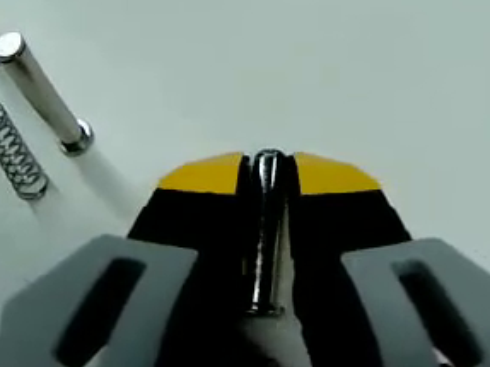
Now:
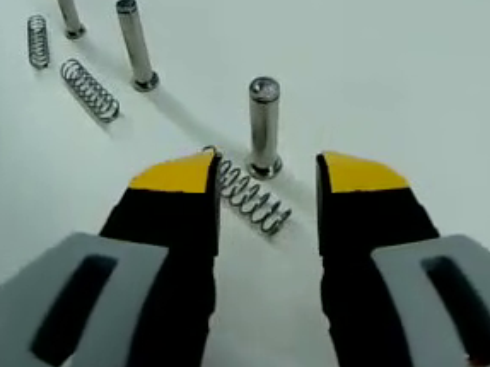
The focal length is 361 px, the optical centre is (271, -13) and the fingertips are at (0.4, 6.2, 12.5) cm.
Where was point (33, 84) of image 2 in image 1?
out of view
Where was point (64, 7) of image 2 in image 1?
out of view
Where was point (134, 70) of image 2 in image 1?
[56, 126]
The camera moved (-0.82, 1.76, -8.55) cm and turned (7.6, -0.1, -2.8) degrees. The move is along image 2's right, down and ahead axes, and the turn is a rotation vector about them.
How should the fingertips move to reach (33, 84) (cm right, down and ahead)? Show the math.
Match in image 1: out of view, so can't triangulate
Depth by eye ~ 19.2 cm
Right of the camera ~ -15.5 cm
Down from the camera ~ 6.3 cm
Offset = (right, down, depth) - fingertips = (-15.5, 6.3, 19.2) - (0.4, 6.2, 12.5) = (-15.9, 0.1, 6.7) cm
Between the fingers? no
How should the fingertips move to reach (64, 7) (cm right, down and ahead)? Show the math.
Match in image 1: out of view, so can't triangulate
Depth by eye ~ 22.7 cm
Right of the camera ~ -14.8 cm
Down from the camera ~ 1.4 cm
Offset = (right, down, depth) - fingertips = (-14.8, 1.4, 22.7) - (0.4, 6.2, 12.5) = (-15.2, -4.8, 10.2) cm
Between the fingers? no
